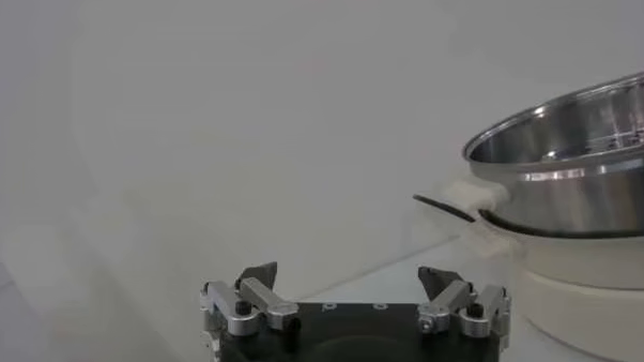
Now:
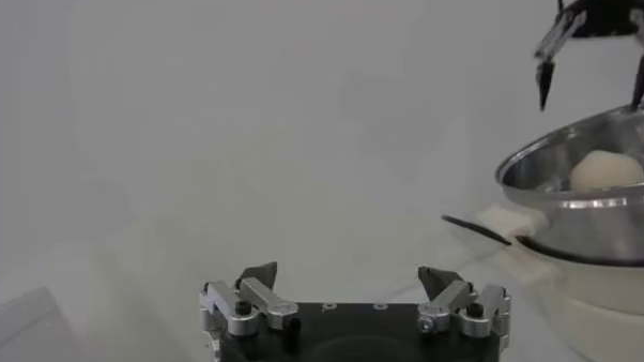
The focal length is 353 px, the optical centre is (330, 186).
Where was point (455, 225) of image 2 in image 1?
[426, 204]
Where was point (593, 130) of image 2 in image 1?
[560, 111]
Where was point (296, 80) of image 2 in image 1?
[268, 53]
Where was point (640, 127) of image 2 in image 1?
[604, 110]
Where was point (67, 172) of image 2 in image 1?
[23, 143]
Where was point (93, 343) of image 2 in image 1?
[53, 323]
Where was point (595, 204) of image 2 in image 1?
[555, 175]
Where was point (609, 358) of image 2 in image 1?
[563, 330]
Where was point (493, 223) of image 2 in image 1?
[458, 197]
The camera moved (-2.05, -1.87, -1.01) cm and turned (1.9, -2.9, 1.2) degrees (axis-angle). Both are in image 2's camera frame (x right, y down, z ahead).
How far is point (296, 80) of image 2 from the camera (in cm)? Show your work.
In image 1: (268, 53)
Lens distortion: small
Corrected for the turn = (268, 53) rotated by (-1.9, 2.9, -1.2) degrees = (284, 68)
Parallax in x = 284 - 296 = -12 px
Pixels from centre = 284 - 330 = -46 px
Depth = (focal length * move right - pixels from centre * move ahead) / parallax = (353 * (-2.05) - (-46) * (-1.01)) / (-12) = (-723.65 - 46.46) / (-12) = -770.11 / (-12) = 64.2 cm
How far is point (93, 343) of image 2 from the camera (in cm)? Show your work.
In image 1: (53, 323)
Lens distortion: small
Corrected for the turn = (53, 323) rotated by (-1.9, 2.9, -1.2) degrees = (80, 337)
Parallax in x = 80 - 93 = -13 px
Pixels from centre = 80 - 330 = -250 px
Depth = (focal length * move right - pixels from centre * move ahead) / parallax = (353 * (-2.05) - (-250) * (-1.01)) / (-13) = (-723.65 - 252.5) / (-13) = -976.15 / (-13) = 75.1 cm
